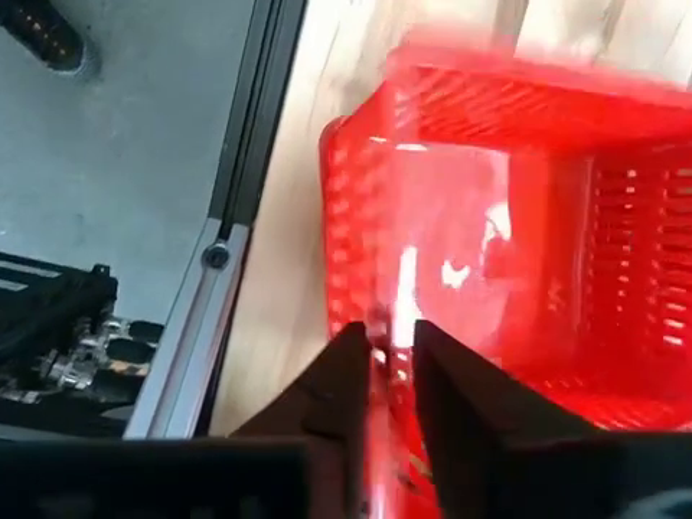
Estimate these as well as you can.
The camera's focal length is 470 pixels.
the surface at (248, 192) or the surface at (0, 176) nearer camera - The surface at (248, 192).
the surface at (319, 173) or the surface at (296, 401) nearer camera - The surface at (296, 401).
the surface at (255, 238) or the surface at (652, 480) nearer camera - The surface at (652, 480).
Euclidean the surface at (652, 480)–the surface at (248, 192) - 19.9 centimetres.
